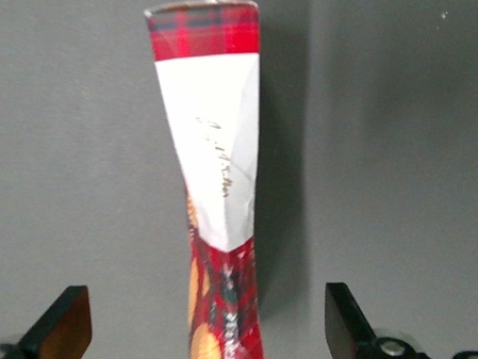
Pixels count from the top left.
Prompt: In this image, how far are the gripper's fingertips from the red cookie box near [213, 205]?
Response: 34 millimetres

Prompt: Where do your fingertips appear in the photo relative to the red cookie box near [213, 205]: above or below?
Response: below

